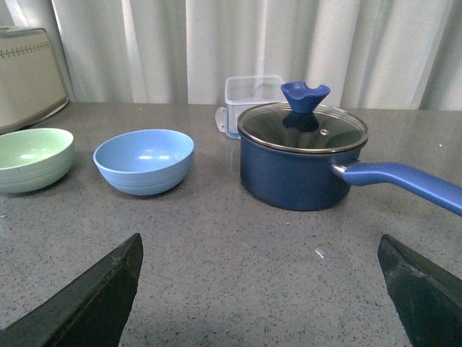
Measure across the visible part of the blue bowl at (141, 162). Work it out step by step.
Physical size: about 12.4 cm
Edge pixels: (94, 162), (191, 162)
Size in the image = 191 - 94 = 97 px
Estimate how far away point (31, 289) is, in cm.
26.8
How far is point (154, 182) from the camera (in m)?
0.356
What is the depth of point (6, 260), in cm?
29.8
